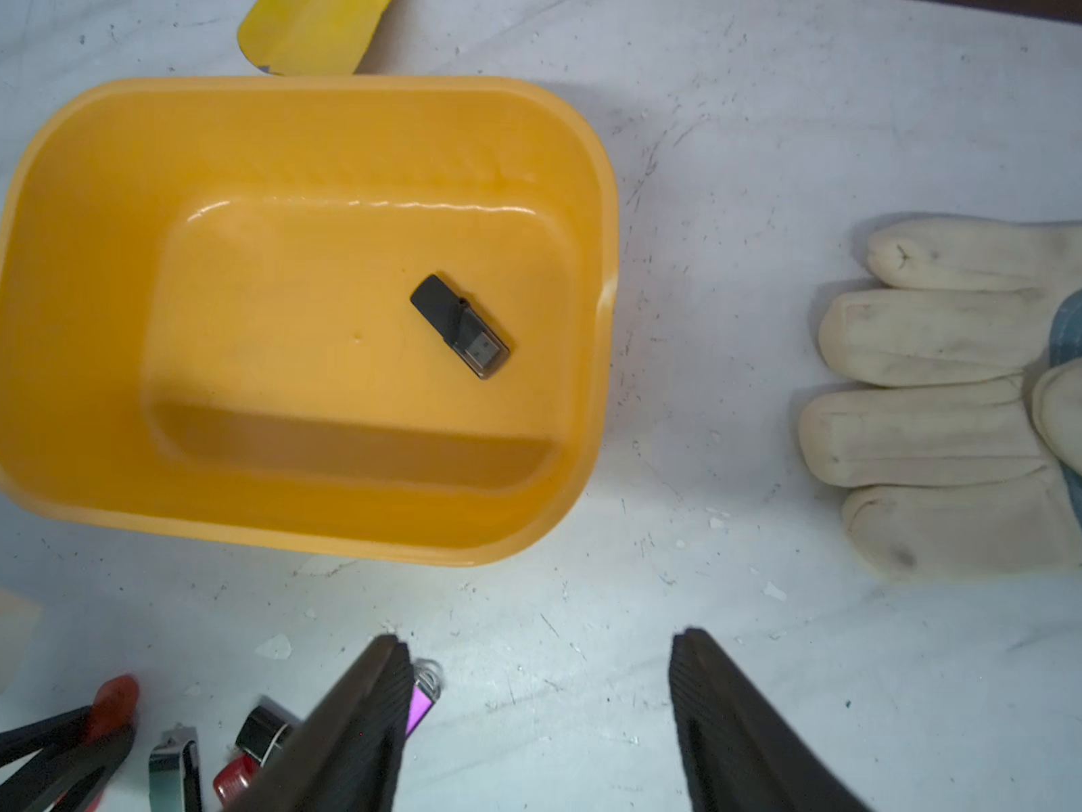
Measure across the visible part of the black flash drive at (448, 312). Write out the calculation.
Real span ≈ 5.3 cm
Opposite edges: (422, 282), (496, 367)
Span in pixels = √((496 - 422)² + (367 - 282)²) = 113 px
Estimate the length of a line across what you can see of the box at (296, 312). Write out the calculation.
Real span ≈ 17.0 cm
Opposite edges: (273, 548), (319, 78)
Span in pixels = √((319 - 273)² + (548 - 78)²) = 472 px
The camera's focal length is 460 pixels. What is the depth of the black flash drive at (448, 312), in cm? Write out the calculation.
Depth = focal length × real span / span in pixels = 460 × 5.3 / 113 = 21.6 cm
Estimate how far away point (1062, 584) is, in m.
0.189
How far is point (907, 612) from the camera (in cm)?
19.4
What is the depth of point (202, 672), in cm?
22.5
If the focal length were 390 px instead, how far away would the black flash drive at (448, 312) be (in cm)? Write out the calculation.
Depth = focal length × real span / span in pixels = 390 × 5.3 / 113 = 18.3 cm
